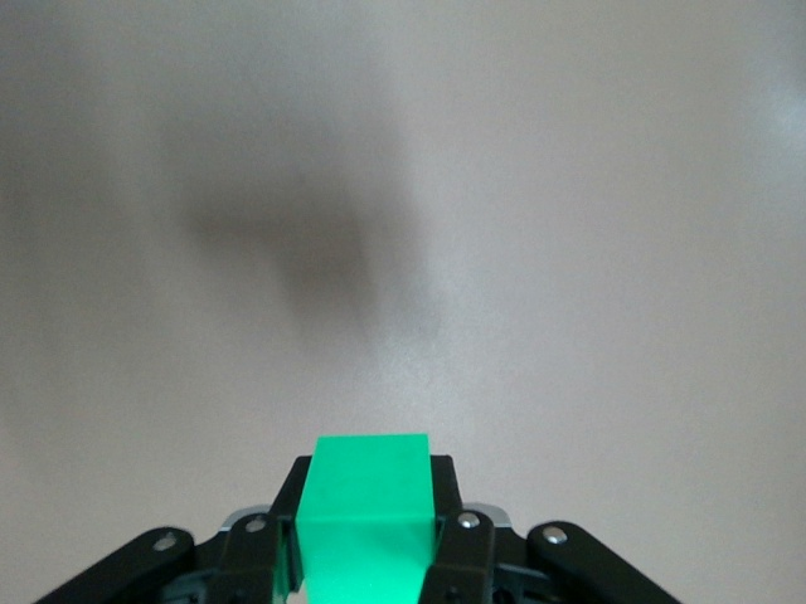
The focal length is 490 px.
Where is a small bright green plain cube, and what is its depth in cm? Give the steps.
Location: (364, 521)
Opposite edges: (296, 519), (435, 519)
Apparent size = 435 - 296 = 139 px
Real size ≈ 3.3 cm
Depth = focal length * real size / apparent size = 490 * 3.3 / 139 = 11.6 cm
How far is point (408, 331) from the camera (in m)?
0.29
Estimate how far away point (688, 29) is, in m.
0.28
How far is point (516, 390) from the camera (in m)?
0.30
